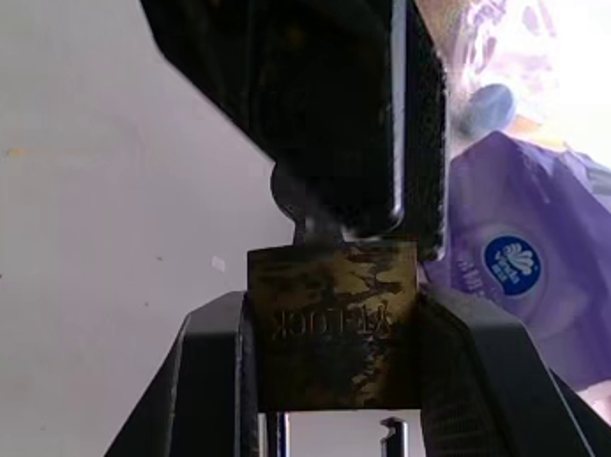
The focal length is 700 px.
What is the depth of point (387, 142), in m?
0.086
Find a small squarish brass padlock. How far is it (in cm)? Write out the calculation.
Pixel: (332, 307)
Opposite edges: (332, 247), (336, 407)
Apparent size = √((336 − 332)² + (407 − 247)²) = 160 px
True size ≈ 2.1 cm
Distance = focal length × true size / apparent size = 700 × 2.1 / 160 = 9.2 cm
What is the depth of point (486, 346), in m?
0.074
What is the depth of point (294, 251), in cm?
9.5
